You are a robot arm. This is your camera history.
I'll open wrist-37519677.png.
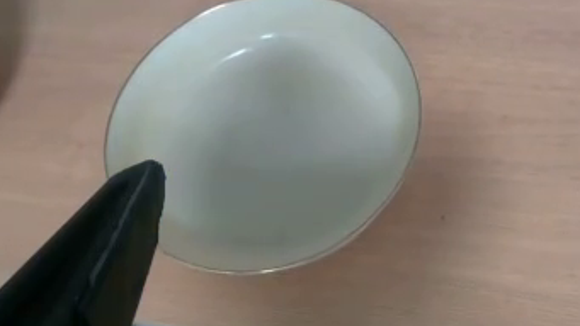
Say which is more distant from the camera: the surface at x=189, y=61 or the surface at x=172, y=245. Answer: the surface at x=189, y=61
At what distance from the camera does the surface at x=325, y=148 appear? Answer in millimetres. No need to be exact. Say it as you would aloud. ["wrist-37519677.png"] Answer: two hundred thirty-nine millimetres
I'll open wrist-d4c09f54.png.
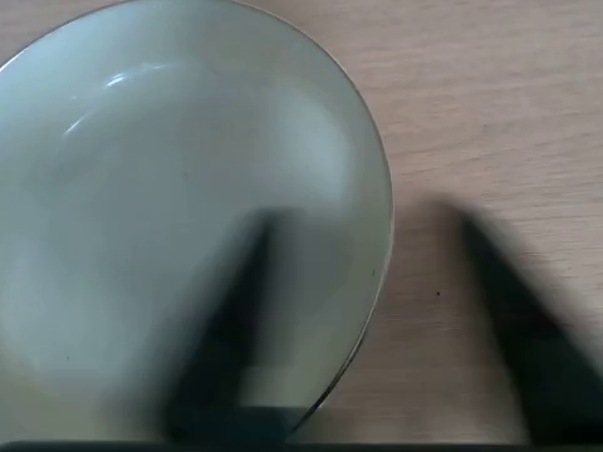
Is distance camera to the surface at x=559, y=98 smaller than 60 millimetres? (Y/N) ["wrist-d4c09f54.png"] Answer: N
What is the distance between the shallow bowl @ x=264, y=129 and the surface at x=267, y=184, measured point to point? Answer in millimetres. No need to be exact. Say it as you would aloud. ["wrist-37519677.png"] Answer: twenty-eight millimetres
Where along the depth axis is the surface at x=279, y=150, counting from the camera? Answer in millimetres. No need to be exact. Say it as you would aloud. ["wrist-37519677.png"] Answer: two hundred forty-three millimetres
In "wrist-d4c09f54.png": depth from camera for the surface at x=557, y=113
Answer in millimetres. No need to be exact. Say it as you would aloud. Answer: one hundred eleven millimetres
